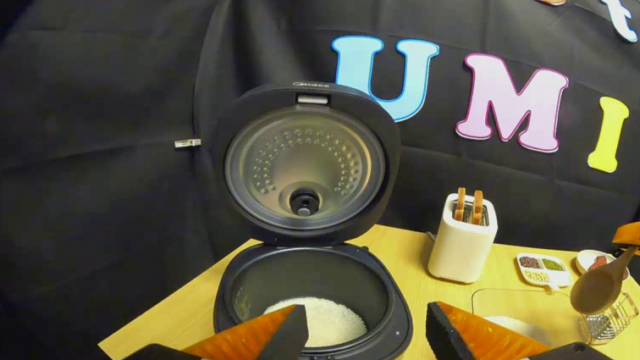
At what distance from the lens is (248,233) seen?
37.3cm

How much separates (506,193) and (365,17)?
2.519 ft

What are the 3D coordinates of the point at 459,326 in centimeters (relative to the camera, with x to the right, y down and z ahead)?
(6.1, 7.9, 9.7)

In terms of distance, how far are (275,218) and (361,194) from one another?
124 millimetres

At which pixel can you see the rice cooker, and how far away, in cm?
(313, 289), 39.0 cm

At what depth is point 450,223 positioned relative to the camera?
0.487 meters

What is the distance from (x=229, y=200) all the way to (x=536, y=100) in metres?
0.823

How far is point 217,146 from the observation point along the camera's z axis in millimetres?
294

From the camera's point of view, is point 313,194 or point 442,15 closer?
point 313,194

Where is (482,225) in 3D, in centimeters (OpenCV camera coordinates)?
(33.7, 11.1, 48.6)

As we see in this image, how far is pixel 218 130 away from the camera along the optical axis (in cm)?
28.1

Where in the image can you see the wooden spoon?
(598, 286)

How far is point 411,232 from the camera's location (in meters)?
0.748

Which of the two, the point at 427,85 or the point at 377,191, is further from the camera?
the point at 427,85

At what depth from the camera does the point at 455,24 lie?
60.7cm

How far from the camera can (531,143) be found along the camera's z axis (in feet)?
1.968

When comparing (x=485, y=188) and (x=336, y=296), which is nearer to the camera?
(x=336, y=296)

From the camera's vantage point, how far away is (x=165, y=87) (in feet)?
2.527

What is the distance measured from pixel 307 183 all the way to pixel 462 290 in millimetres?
425
